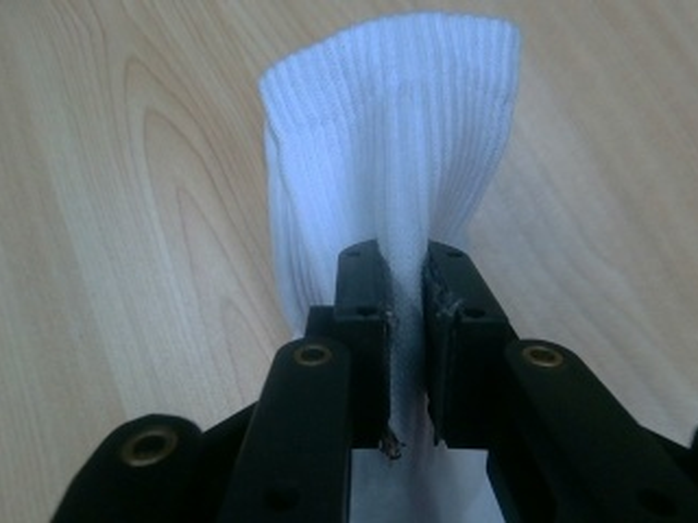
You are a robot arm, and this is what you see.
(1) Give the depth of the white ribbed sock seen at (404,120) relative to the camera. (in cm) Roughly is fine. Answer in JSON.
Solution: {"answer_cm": 10}
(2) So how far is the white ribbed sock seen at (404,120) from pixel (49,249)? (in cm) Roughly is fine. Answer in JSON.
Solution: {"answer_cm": 15}
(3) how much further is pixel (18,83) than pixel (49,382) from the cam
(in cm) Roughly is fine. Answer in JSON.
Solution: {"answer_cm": 3}
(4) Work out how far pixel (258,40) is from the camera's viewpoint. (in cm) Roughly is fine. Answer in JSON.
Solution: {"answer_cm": 20}
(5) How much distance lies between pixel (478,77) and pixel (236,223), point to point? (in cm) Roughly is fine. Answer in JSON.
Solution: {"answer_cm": 11}
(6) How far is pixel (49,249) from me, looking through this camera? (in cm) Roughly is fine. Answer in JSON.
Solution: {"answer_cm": 18}
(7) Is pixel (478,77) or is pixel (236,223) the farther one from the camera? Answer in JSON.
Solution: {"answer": "pixel (236,223)"}
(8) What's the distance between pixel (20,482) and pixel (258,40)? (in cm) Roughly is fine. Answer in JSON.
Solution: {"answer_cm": 19}
